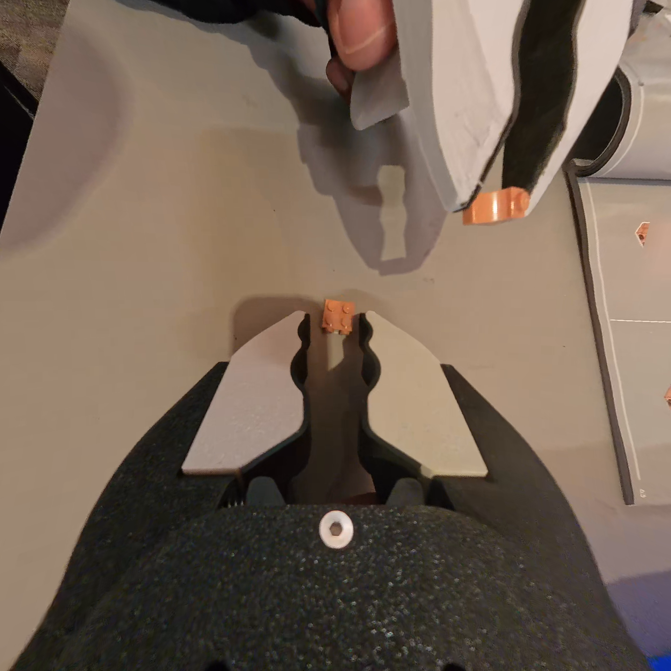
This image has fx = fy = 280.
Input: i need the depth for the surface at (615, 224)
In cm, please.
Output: 16.8 centimetres
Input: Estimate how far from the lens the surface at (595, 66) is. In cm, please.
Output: 7.5 centimetres
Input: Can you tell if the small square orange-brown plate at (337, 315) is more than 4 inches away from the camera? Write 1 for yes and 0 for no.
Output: 1
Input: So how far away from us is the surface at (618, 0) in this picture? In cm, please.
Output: 7.5 centimetres
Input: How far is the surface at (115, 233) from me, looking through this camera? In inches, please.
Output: 5.9 inches
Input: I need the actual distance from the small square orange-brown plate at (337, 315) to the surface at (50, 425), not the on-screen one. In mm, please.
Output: 142 millimetres
